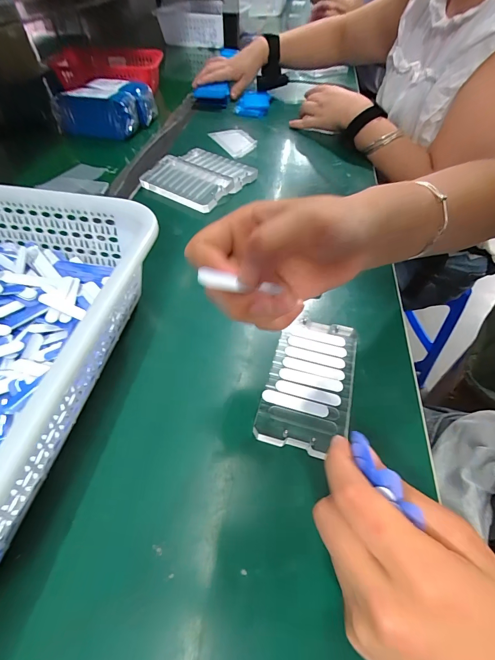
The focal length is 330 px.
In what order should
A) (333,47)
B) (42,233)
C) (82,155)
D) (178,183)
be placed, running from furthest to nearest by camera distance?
(333,47)
(82,155)
(178,183)
(42,233)

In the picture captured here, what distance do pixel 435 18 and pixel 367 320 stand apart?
54.4 centimetres

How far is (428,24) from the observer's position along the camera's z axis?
0.538m

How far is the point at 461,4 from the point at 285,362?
58.9cm

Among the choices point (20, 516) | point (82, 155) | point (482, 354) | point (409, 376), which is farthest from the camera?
point (82, 155)

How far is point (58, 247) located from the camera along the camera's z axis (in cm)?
32.6

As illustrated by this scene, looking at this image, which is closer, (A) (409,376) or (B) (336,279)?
(B) (336,279)

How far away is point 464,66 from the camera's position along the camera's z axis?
1.429 feet

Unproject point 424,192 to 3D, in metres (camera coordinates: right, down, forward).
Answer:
(0.133, -0.103, 0.245)

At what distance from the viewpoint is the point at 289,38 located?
26.01 inches

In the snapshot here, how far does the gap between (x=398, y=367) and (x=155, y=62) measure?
0.846 meters

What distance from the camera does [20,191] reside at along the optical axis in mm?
298

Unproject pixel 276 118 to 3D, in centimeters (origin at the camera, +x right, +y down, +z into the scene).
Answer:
(5.9, -42.8, 65.9)

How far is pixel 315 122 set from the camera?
59.3 cm

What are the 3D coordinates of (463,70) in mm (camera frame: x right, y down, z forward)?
(290, -349, 438)

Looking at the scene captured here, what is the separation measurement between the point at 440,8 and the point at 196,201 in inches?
19.65

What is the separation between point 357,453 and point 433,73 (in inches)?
23.45

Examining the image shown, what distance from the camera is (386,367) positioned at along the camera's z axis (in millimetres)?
294

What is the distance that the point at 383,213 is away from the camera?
20.9 cm

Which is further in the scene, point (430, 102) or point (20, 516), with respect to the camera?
point (430, 102)

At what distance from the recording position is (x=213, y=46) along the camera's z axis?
96.0 centimetres

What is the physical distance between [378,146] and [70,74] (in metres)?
0.627

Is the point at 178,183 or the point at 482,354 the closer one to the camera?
the point at 178,183
